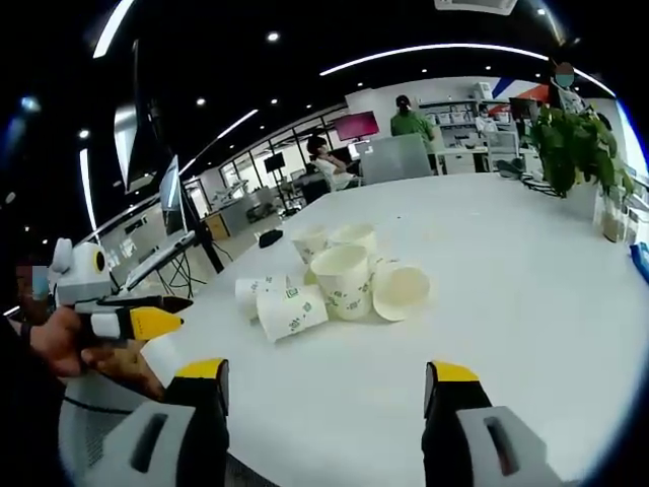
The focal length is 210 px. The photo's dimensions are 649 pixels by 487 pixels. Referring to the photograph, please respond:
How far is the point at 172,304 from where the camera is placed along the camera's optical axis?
24.0 centimetres

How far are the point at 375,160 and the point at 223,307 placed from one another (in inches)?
49.64

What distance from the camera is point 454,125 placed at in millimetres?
3289

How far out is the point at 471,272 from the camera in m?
0.277

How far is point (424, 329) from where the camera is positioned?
0.741 feet

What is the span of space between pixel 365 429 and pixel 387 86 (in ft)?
17.172

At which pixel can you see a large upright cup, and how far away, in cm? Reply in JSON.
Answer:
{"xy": [342, 280], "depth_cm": 24.4}

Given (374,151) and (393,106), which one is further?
(393,106)

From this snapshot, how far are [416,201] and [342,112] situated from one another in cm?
494.6

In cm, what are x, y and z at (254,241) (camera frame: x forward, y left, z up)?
(356.9, 125.1, 29.5)

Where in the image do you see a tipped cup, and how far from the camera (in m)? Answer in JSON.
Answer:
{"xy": [401, 290], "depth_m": 0.241}

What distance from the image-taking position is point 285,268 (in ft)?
1.620

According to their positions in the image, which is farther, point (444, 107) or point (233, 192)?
point (233, 192)

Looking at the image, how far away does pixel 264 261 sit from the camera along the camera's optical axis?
577 mm

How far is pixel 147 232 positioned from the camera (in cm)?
430.8

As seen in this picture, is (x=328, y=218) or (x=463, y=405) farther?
(x=328, y=218)

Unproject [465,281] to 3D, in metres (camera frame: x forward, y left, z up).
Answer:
(0.265, -0.206, -0.033)

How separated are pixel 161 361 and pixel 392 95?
17.041 ft

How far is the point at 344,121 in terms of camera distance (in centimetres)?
246.7
